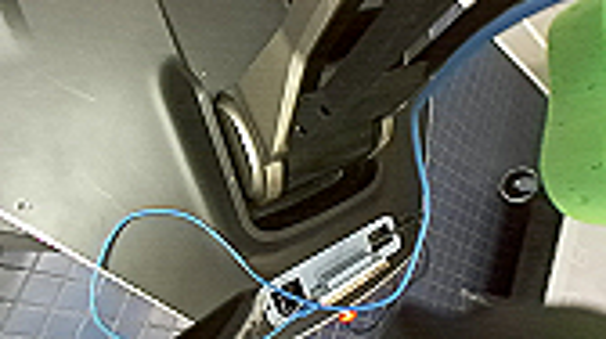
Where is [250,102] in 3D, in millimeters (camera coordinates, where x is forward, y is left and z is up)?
(286, 43, 67)

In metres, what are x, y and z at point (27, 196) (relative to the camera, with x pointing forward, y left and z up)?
(0.284, 0.240, -0.016)

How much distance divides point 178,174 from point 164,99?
0.265ft

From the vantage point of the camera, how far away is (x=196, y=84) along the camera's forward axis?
0.32 meters

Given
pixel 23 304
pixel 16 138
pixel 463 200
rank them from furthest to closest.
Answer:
pixel 463 200, pixel 23 304, pixel 16 138

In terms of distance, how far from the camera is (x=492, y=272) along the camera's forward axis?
3.968 ft

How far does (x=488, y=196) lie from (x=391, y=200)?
0.92 m

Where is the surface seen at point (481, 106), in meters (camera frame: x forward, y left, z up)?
(1.160, -0.657, 0.258)

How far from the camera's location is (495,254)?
1.22 metres

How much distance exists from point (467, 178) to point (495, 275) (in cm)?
41.3

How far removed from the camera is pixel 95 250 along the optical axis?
0.30 meters

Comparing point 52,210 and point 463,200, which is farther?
point 463,200

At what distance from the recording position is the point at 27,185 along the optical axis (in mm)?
285

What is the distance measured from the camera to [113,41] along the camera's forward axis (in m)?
0.33

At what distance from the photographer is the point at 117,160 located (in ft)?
1.04

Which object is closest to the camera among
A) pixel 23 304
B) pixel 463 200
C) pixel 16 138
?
pixel 16 138

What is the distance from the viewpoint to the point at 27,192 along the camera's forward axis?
0.28m

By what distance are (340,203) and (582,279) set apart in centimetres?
91.3

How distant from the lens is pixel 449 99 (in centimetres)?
107.3

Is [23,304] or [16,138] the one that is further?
[23,304]

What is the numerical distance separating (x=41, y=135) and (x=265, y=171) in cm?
20.6

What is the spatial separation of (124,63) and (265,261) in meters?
0.26
